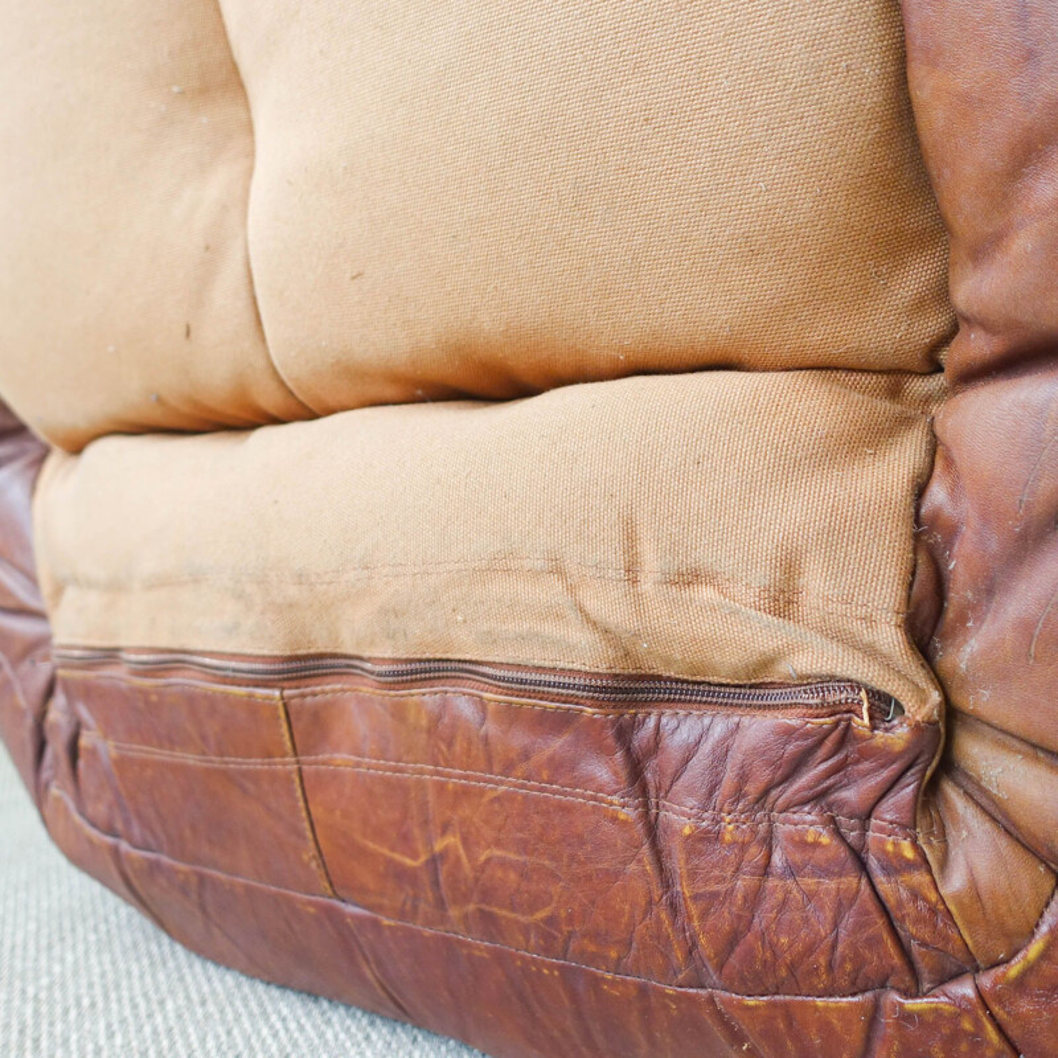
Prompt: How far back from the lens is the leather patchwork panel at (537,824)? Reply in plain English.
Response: I'd estimate 85.0 cm.

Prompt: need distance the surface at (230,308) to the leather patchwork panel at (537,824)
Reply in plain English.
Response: Estimated: 38.6 cm.

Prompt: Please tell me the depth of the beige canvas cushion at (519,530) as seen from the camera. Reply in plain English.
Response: Somewhere near 83.1 cm.

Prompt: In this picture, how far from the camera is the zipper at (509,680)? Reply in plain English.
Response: Roughly 85.7 cm.

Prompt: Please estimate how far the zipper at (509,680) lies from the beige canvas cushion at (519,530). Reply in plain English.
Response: 8.8 cm or so.

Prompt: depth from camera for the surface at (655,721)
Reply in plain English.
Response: The depth is 82.1 cm.

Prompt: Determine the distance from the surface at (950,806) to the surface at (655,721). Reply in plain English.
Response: About 15.8 cm.

